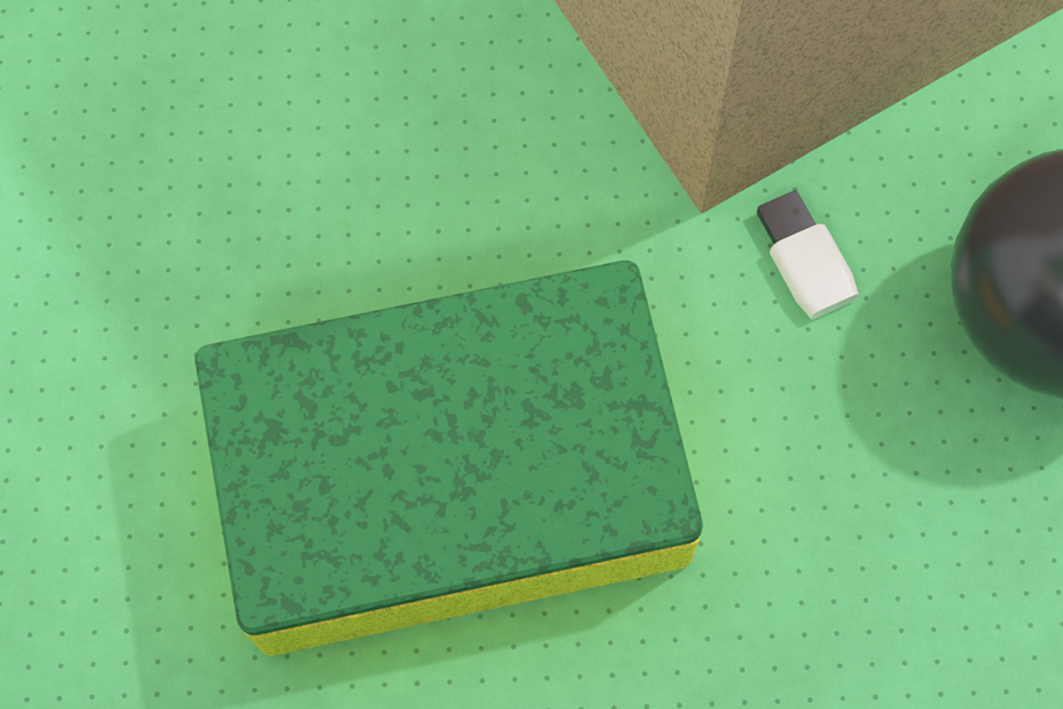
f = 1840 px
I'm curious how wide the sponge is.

around 7.9 centimetres

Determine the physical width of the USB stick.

around 1.7 centimetres

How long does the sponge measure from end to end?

around 11.3 centimetres

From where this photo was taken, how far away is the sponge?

around 44.8 centimetres

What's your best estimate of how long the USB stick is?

around 3.5 centimetres

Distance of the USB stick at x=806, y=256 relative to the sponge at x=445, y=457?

around 11.7 centimetres

